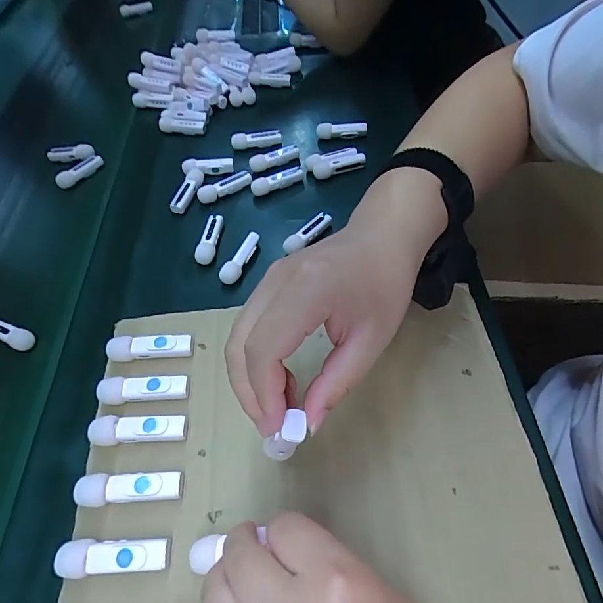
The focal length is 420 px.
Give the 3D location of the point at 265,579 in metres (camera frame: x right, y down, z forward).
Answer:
(-0.014, 0.111, 0.169)

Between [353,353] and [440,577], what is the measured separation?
143mm

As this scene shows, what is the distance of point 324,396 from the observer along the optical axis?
0.678 ft

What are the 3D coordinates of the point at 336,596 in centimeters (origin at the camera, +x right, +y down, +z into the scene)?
(1.3, 10.8, 15.4)

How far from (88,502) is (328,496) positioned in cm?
15.1

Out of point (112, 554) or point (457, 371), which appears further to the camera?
point (457, 371)

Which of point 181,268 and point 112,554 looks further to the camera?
point 181,268

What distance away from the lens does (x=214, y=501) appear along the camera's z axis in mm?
271

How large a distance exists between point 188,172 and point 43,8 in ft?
3.342

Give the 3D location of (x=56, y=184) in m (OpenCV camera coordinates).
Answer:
(-0.320, -0.152, 0.549)

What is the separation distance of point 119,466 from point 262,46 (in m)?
0.757

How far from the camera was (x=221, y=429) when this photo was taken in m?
0.295

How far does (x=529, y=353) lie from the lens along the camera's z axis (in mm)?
549

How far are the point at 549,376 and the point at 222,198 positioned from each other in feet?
1.330

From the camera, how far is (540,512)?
0.255 meters

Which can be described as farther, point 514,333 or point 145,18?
point 145,18

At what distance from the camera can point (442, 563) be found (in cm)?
24.2

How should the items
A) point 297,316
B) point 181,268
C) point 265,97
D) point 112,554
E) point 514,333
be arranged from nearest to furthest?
point 297,316, point 112,554, point 181,268, point 514,333, point 265,97

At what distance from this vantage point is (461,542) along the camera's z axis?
0.248 meters

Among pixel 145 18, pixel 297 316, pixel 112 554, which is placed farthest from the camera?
pixel 145 18

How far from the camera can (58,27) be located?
3.812 feet

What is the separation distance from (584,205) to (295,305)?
1.494 feet

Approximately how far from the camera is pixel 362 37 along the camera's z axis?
2.388 feet
